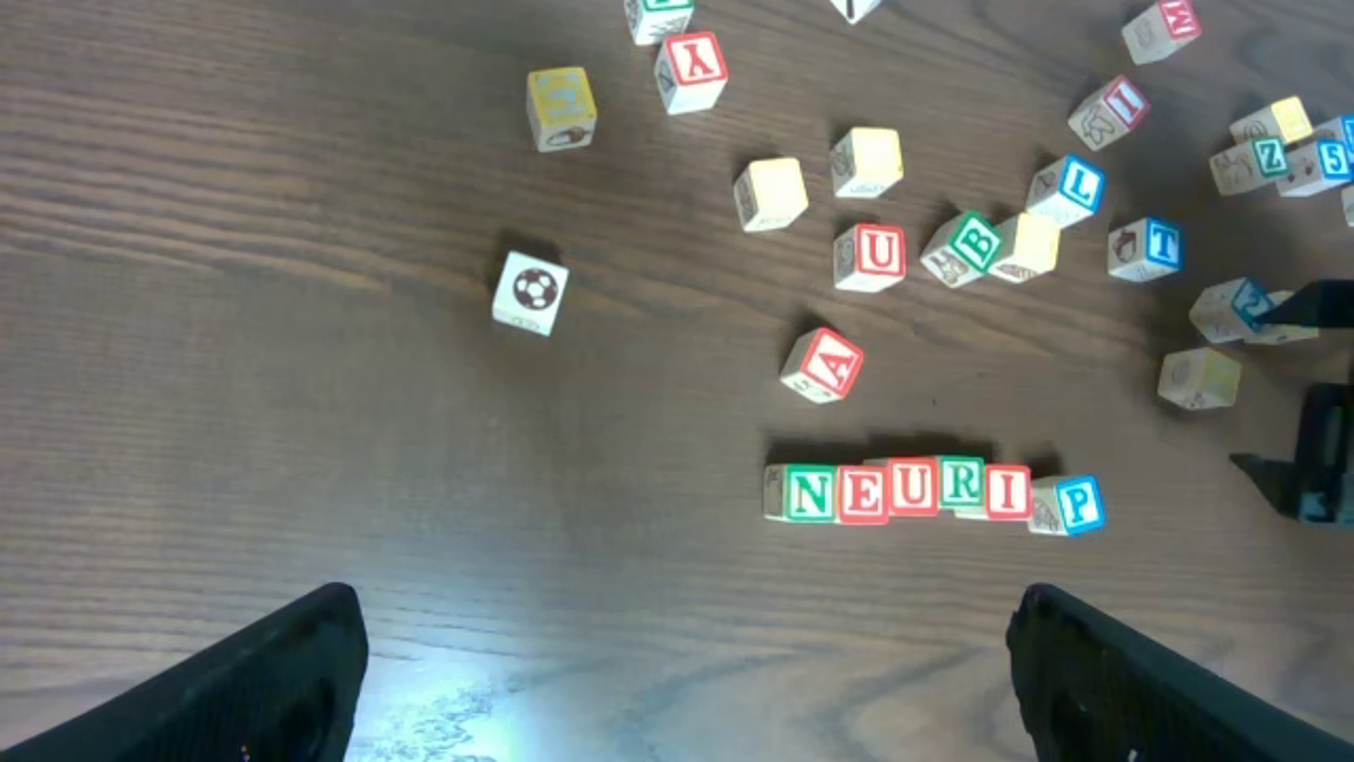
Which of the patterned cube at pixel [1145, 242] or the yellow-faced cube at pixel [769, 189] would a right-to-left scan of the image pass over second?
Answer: the yellow-faced cube
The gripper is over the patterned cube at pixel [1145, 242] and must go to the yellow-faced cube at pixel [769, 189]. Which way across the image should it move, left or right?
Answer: left
